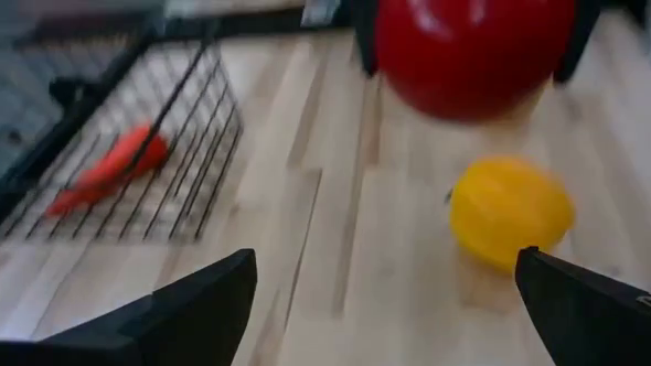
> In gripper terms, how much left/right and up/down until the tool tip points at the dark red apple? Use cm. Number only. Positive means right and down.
2.3, -6.1
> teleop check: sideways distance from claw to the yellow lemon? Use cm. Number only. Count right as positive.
9.3
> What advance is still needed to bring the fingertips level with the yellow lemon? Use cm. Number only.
12.8
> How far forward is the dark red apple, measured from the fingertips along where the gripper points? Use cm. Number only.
1.5
